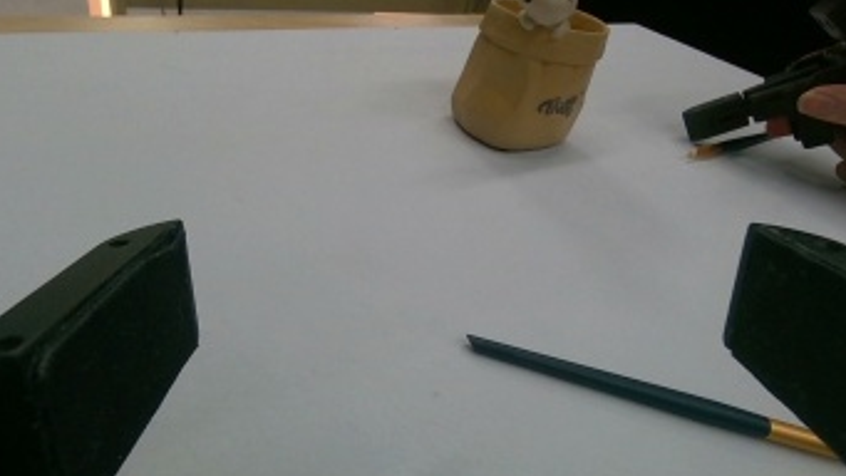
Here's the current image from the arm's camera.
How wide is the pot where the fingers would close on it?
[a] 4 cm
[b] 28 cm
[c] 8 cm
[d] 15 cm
c
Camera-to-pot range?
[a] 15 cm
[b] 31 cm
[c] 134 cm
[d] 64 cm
b
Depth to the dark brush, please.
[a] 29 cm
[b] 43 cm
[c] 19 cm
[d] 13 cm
c
